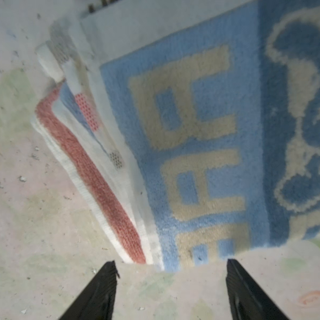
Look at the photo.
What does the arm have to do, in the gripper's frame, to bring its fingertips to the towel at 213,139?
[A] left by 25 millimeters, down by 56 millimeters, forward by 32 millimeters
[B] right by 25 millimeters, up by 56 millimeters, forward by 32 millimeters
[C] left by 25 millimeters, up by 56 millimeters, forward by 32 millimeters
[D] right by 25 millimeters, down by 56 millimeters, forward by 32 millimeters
B
